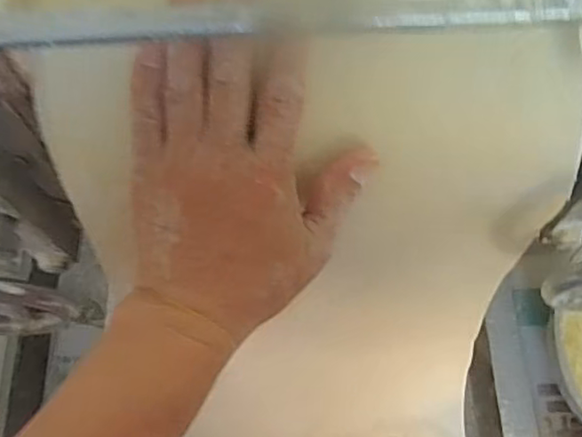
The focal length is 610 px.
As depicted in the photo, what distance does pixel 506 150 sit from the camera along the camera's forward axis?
0.303 meters

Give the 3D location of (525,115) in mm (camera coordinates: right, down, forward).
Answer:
(115, -51, 292)

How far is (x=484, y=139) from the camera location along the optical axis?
30.1 cm

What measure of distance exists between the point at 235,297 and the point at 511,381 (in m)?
0.446

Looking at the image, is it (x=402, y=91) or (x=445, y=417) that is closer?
(x=402, y=91)

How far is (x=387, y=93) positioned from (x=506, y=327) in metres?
0.435

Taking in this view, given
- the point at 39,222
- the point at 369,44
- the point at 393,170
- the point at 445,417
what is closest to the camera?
the point at 369,44

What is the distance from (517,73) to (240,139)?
0.134m

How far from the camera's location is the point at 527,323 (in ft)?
2.108

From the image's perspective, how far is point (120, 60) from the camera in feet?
0.898

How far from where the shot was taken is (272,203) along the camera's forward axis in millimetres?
279

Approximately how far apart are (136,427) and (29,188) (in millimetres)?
186

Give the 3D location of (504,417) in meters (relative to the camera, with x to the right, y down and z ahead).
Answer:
(0.216, 0.200, 0.615)

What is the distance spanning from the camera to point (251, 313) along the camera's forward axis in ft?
0.932

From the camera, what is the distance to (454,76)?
0.286 meters

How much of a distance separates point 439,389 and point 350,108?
0.353 meters

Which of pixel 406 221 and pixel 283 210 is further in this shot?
pixel 406 221

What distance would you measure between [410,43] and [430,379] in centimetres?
35.5

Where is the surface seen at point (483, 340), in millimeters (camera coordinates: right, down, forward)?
(206, 129, 644)

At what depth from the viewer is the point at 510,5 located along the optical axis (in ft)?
0.793

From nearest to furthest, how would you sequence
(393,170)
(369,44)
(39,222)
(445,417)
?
(369,44) → (393,170) → (39,222) → (445,417)

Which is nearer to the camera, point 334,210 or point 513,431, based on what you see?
point 334,210

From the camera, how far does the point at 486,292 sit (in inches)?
17.51
